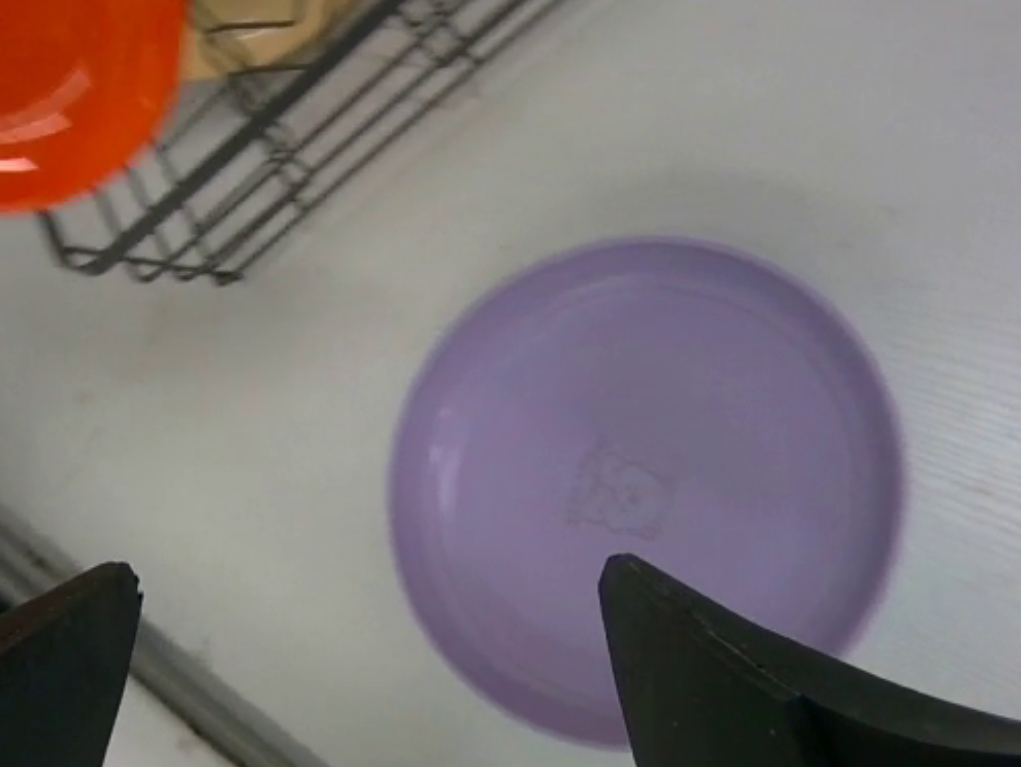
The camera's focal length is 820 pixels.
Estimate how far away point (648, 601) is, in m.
0.123
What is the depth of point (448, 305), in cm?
39.6
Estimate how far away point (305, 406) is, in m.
0.429
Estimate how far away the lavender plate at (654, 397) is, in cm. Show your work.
True size ≈ 20.0 cm
Opposite edges: (404, 579), (880, 377)
Size in pixels = √((880 − 404)² + (579 − 377)²) = 517 px
Depth = focal length × true size / size in pixels = 820 × 20.0 / 517 = 31.7 cm
